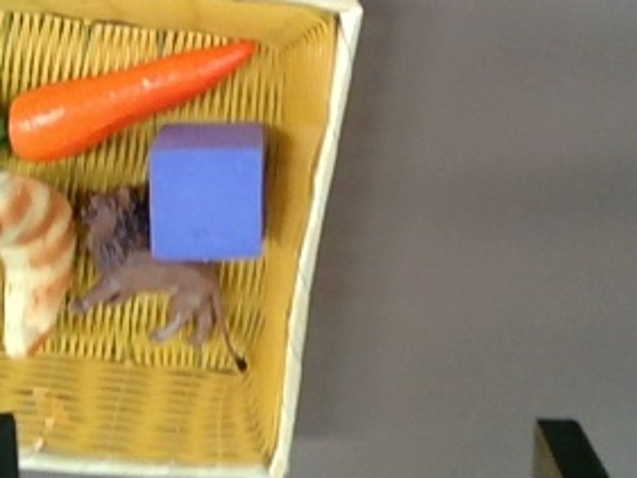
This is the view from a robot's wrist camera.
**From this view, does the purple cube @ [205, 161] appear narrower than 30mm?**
no

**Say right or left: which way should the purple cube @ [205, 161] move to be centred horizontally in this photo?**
right

